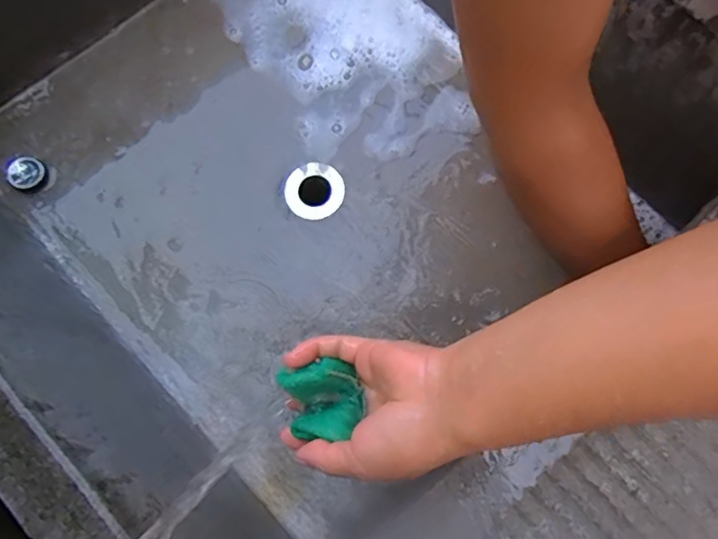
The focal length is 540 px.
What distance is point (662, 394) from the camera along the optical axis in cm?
22.2

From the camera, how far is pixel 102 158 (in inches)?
22.19

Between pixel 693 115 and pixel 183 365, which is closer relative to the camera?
pixel 693 115

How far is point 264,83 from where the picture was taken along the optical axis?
0.579 metres

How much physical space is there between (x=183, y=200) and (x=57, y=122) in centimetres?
15.9

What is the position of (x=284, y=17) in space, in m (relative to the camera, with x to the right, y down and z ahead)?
(-0.080, -0.273, 0.590)

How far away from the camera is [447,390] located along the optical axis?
0.912 ft

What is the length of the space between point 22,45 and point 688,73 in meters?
0.596

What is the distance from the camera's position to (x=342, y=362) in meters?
0.351

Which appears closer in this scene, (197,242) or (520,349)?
(520,349)

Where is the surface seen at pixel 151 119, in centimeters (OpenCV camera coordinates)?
(-21.4, -15.5, 57.3)

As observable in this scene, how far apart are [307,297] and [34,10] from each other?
374 millimetres

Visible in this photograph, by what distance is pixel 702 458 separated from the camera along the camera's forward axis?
32.2 centimetres

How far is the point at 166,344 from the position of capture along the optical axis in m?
0.514

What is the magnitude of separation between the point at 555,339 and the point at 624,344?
3.1 cm

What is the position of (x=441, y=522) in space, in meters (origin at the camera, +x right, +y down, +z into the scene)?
(0.051, 0.157, 0.332)

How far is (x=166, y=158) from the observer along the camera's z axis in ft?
1.837

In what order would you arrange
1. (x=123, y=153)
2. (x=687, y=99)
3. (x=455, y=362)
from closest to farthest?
(x=455, y=362), (x=687, y=99), (x=123, y=153)

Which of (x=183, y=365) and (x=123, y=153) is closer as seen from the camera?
(x=183, y=365)

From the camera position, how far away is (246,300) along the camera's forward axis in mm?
523

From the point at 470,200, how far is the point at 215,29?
330 mm

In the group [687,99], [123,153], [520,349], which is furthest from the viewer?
[123,153]

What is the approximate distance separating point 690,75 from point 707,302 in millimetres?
247
